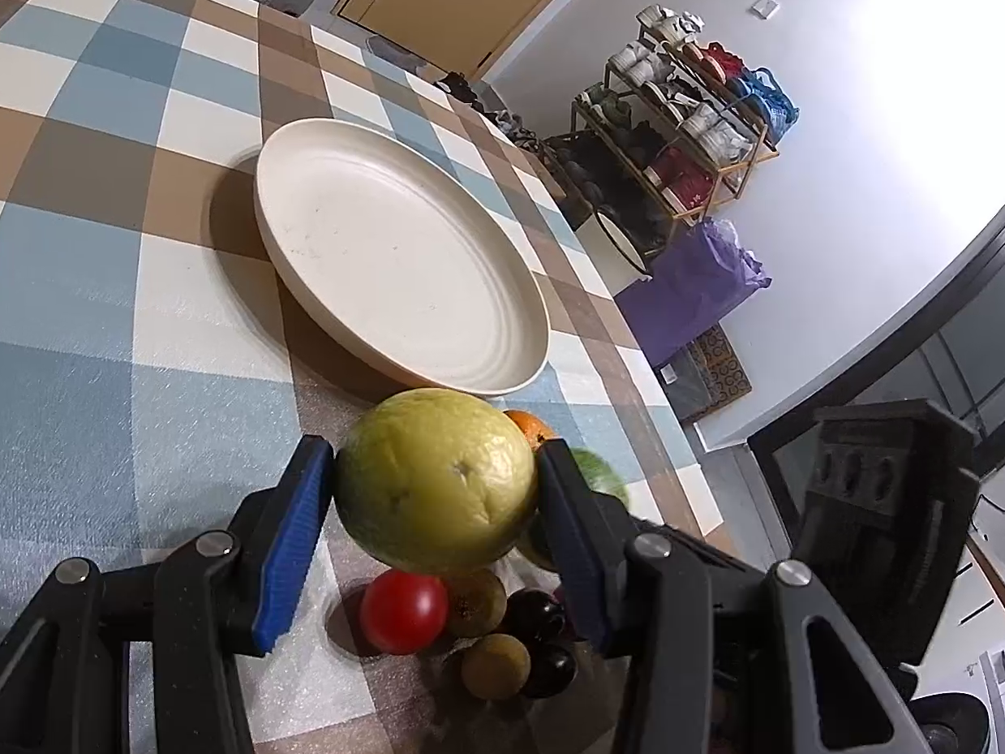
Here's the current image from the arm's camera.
The shoe rack at (x=701, y=86) sits, compared with the yellow-green fruit at (x=435, y=478), to the right in the photo.
versus the white plate at (x=390, y=255), the shoe rack at (x=701, y=86) in camera depth: farther
Since the white plate at (x=390, y=255) won't move, the purple bag at (x=706, y=273) must go to the left in the image to meet it.
Looking at the image, the white plate at (x=390, y=255) is positioned relative to the shoe rack at (x=701, y=86) in this vertical direction: down.
